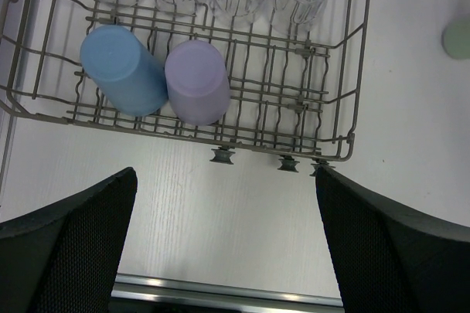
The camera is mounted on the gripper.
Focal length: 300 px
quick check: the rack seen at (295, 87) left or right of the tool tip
For the rack seen at (295, 87), it's right.
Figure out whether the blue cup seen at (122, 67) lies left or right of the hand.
Easy: left.
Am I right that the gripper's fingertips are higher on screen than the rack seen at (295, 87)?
No.
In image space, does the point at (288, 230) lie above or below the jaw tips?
In the image, the point at (288, 230) is below the jaw tips.
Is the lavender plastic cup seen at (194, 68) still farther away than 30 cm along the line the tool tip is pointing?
No.
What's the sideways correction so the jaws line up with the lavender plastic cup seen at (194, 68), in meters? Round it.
0.03 m left or so.
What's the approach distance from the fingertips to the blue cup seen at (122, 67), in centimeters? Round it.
The blue cup seen at (122, 67): 16 cm.
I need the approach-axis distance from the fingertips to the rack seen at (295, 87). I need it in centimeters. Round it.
26 cm along the approach axis.
